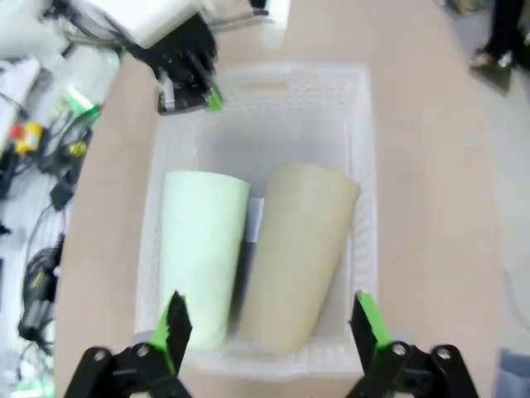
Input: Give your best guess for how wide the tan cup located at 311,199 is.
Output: about 6.8 centimeters
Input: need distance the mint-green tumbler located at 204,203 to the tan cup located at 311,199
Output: about 8.7 centimeters
